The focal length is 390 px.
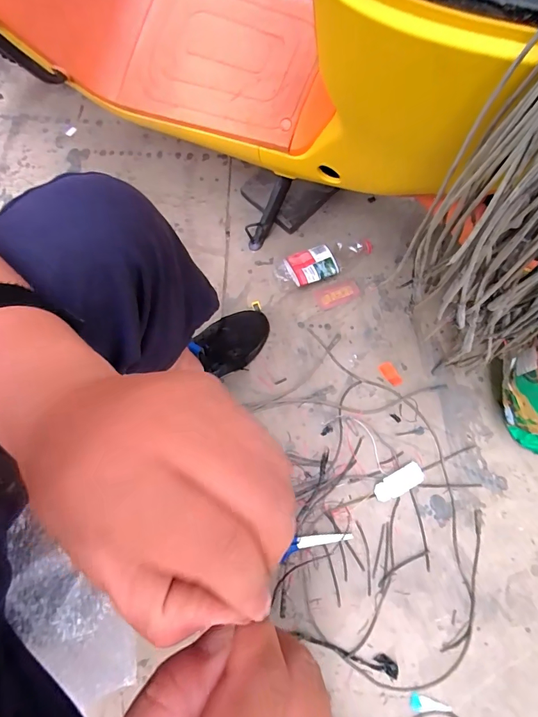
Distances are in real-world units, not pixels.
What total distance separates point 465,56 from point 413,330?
536mm

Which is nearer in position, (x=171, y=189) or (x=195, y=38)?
(x=195, y=38)

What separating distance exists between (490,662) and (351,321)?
0.606 meters

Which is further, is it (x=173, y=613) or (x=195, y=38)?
(x=195, y=38)

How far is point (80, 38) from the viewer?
2.105ft

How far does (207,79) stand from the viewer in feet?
2.173

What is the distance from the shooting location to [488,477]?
686mm

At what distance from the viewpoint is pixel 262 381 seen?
2.491 ft

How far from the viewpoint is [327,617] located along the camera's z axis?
0.632 m

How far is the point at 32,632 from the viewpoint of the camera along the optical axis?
420mm

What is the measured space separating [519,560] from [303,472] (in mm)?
383

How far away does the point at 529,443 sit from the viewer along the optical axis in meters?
0.691

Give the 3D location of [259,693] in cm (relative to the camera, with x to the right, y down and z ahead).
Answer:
(-0.3, 10.0, 11.6)

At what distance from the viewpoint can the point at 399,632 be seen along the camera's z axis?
626 millimetres

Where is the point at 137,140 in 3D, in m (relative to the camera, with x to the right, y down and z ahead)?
(-0.325, -0.538, 0.959)

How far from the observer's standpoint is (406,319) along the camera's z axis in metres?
0.790

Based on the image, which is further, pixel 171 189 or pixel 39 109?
pixel 39 109

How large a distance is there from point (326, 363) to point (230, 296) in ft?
0.828

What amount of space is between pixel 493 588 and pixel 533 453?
23.9 cm

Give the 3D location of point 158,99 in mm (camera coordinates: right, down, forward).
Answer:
(-194, -456, 684)

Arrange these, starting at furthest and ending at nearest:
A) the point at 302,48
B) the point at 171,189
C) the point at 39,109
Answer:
the point at 39,109
the point at 171,189
the point at 302,48

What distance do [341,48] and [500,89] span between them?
0.188 m

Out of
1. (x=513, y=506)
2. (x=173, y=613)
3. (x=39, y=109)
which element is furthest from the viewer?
(x=39, y=109)
